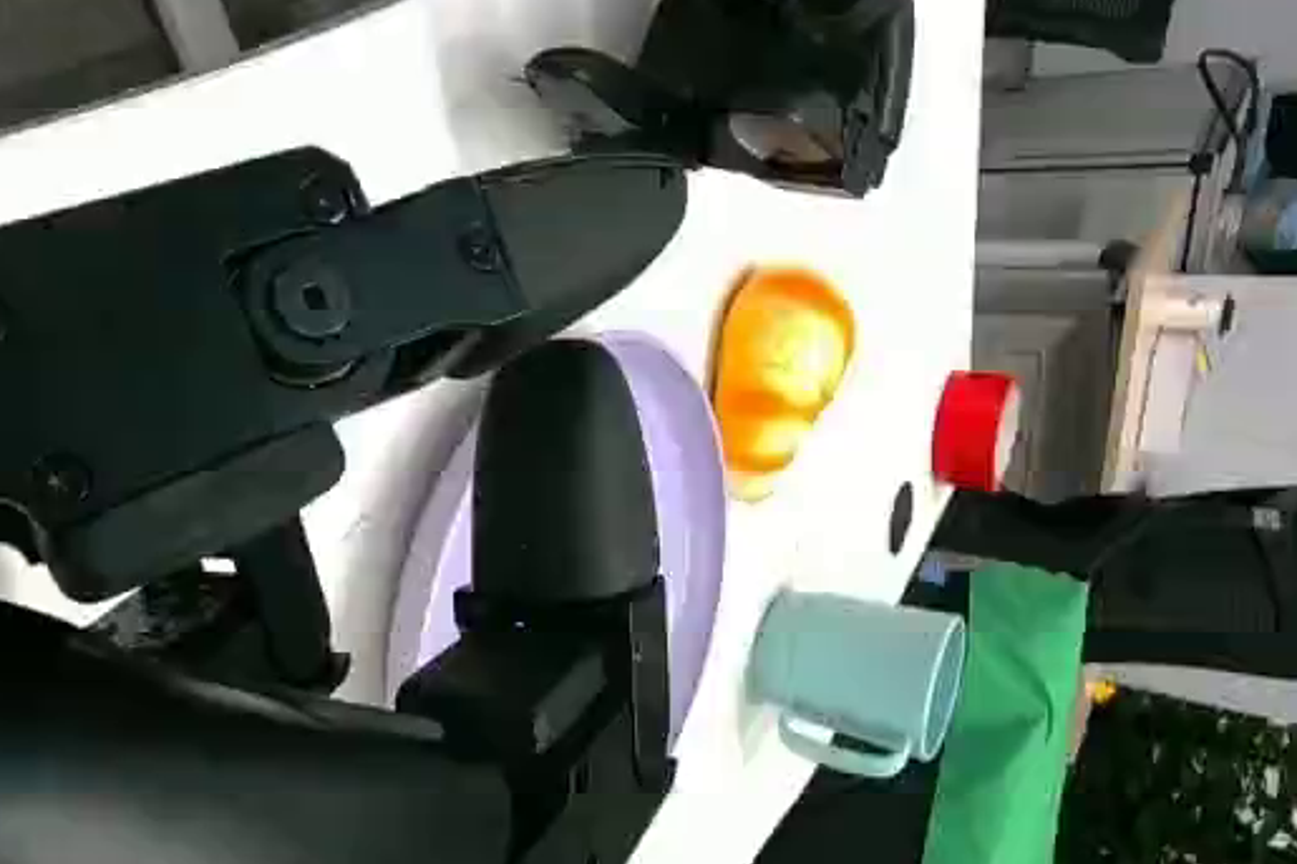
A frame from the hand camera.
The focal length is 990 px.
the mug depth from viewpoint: 20 inches
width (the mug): 4 inches
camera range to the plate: 16 inches
